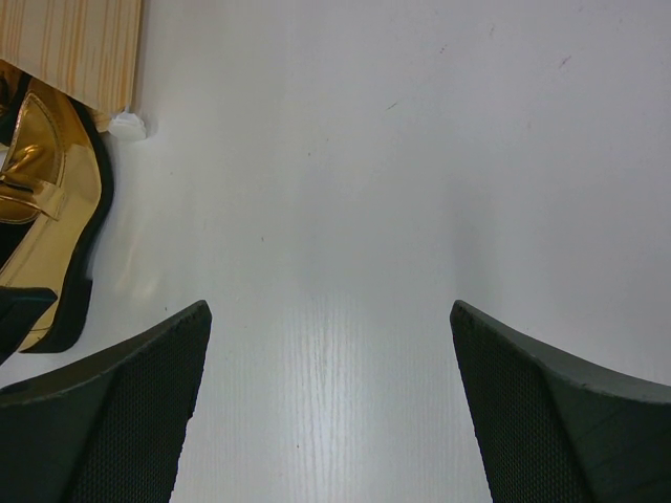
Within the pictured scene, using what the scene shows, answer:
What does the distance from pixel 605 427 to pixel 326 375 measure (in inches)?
11.14

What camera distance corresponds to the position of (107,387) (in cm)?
8.1

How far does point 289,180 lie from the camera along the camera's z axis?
1.220 ft

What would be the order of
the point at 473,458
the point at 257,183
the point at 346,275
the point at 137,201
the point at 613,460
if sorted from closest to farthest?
the point at 613,460, the point at 473,458, the point at 346,275, the point at 257,183, the point at 137,201

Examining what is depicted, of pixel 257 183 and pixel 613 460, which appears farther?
pixel 257 183

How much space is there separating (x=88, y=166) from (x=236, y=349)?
24.3 centimetres

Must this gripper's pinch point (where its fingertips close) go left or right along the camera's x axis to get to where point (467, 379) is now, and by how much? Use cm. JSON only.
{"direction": "right", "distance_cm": 4.4}

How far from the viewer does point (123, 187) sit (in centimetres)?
43.4

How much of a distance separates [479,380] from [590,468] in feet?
0.166

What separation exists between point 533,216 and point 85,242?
1.361ft

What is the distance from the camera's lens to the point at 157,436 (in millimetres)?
104

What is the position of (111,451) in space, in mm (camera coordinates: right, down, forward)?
(-45, 41, 83)

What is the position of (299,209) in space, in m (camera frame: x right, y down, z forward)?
(-0.030, -0.039, 0.365)

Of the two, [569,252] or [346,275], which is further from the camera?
[346,275]

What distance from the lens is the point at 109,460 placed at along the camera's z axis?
0.269 ft

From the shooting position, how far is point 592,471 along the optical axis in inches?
2.66

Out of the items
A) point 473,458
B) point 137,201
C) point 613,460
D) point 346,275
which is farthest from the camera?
point 137,201

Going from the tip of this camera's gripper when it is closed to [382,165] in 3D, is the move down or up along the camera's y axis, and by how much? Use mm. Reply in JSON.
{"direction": "up", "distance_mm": 95}

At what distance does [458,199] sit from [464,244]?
0.036 metres

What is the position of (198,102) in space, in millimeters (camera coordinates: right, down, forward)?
(-139, -155, 420)

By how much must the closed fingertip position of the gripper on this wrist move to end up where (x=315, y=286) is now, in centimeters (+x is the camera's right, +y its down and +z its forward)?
(-1.4, 0.8, 20.0)

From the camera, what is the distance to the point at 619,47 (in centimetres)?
30.3

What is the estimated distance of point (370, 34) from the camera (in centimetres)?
37.0

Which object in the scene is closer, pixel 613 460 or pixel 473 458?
pixel 613 460

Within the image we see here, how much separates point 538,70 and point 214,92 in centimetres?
29.9

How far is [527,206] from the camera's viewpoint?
0.305m

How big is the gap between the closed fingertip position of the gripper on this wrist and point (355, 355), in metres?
0.191
